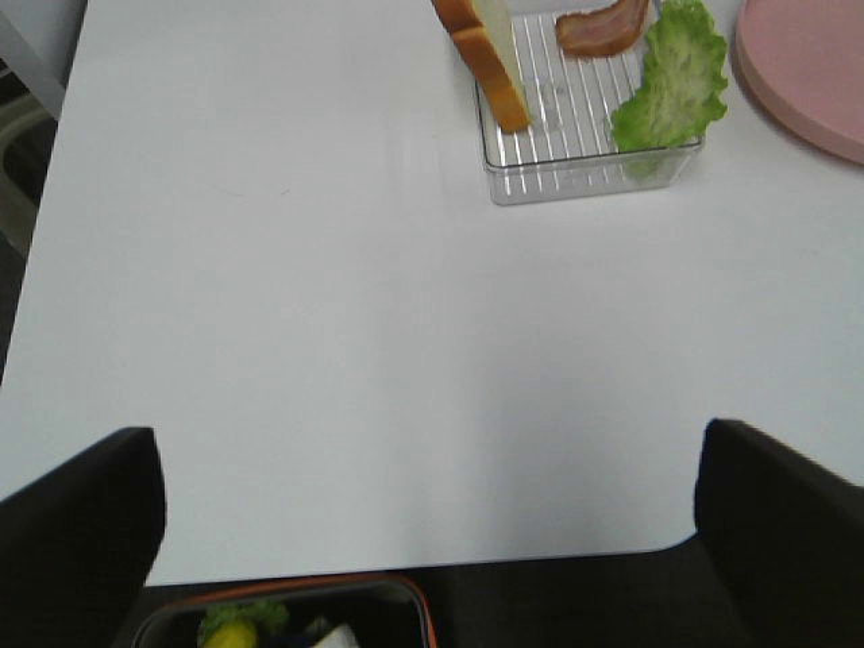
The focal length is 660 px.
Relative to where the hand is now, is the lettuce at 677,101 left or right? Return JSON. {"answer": "right"}
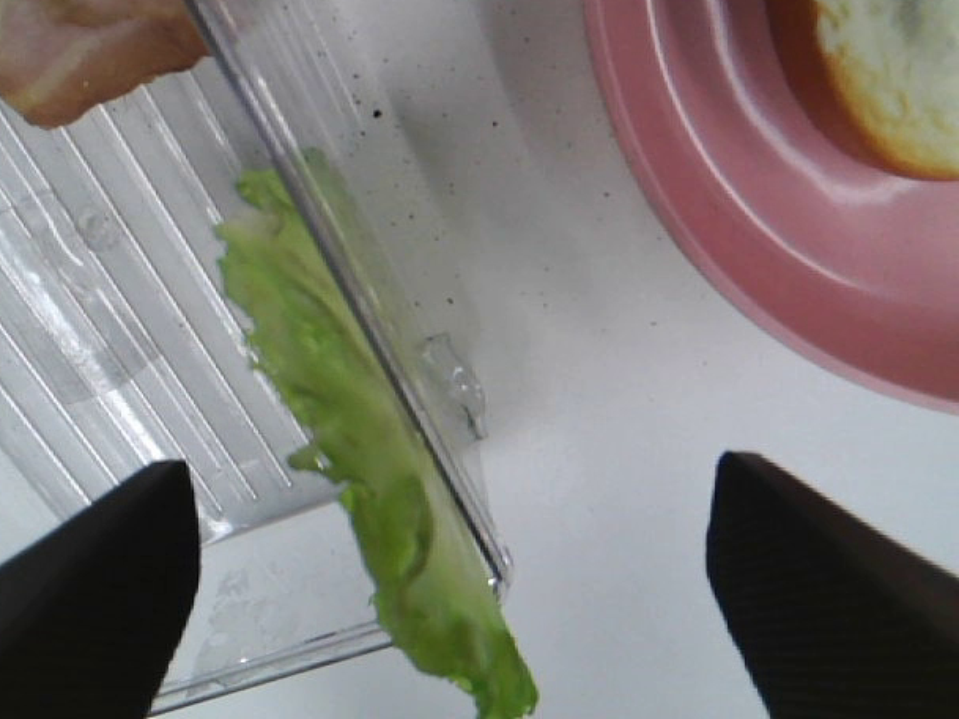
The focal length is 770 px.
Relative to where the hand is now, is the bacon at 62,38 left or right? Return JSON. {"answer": "left"}
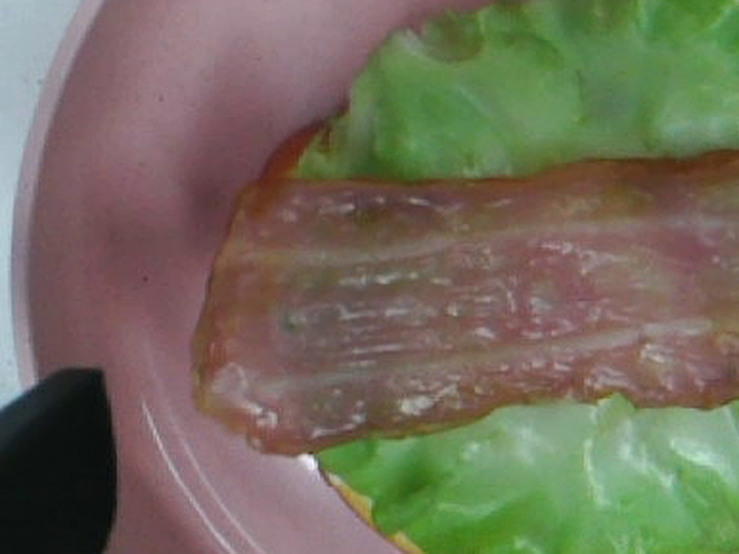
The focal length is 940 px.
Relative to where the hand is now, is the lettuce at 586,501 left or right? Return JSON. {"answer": "right"}
